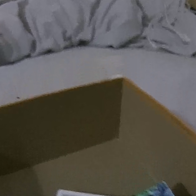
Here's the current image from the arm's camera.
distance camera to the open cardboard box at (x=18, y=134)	12 inches
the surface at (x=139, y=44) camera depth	35 inches
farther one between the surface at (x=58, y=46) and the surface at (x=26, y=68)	the surface at (x=58, y=46)
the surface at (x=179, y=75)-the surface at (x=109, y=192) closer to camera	the surface at (x=109, y=192)
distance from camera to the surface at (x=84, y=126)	14 inches
